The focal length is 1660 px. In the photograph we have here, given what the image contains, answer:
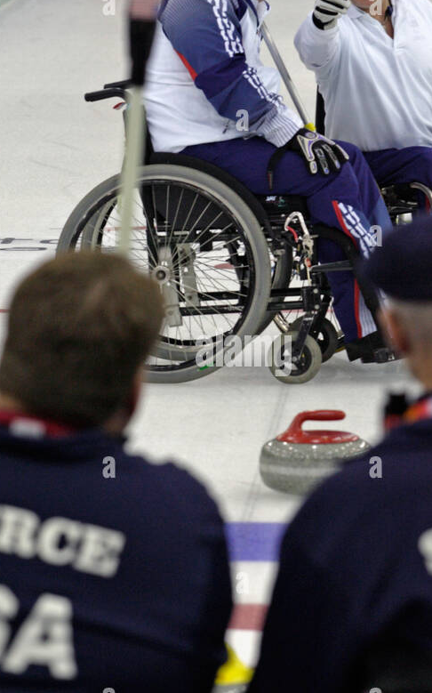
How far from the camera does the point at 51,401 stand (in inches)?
73.0

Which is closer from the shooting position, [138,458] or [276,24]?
[138,458]

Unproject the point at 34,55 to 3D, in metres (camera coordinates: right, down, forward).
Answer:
(-1.14, -1.83, 10.54)

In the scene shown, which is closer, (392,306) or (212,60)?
(392,306)

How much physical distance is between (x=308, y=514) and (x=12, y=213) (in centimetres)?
523

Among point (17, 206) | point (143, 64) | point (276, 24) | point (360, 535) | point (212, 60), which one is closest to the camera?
point (360, 535)

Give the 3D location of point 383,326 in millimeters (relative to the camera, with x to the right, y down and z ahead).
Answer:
(469, -57, 4641)

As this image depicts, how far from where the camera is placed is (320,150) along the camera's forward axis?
14.8 ft

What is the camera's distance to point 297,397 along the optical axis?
4.74m

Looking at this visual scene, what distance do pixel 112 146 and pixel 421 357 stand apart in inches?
250

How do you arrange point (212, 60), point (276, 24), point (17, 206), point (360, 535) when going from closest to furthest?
point (360, 535)
point (212, 60)
point (17, 206)
point (276, 24)

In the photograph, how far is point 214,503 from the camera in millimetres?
1916

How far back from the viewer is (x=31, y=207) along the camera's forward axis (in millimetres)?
6955

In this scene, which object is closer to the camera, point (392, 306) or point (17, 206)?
point (392, 306)

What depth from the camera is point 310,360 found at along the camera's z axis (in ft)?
15.7

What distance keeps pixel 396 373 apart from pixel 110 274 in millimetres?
3109

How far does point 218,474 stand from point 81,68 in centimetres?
621

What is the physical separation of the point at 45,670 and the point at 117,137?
6774 mm

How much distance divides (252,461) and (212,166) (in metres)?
0.81

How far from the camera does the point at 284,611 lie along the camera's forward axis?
71.6 inches

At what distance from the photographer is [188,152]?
15.0ft

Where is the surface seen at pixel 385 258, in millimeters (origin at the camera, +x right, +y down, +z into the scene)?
(193, -100, 1898)

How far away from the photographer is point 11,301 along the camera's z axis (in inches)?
74.9
